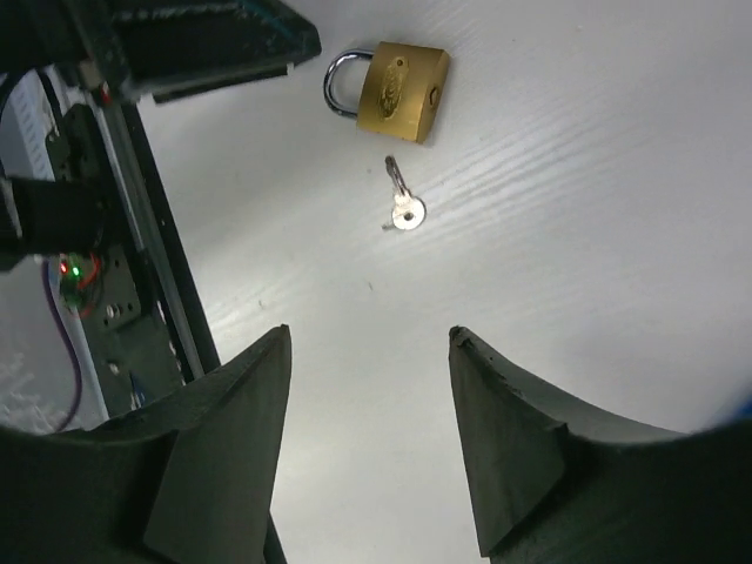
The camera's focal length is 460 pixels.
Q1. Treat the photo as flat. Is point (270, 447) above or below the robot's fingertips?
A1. below

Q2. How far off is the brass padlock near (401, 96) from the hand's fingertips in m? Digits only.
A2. 0.145

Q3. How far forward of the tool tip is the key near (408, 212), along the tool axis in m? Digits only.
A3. 0.114

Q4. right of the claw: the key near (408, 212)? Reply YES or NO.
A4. YES

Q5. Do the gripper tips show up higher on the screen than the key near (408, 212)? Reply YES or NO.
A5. NO

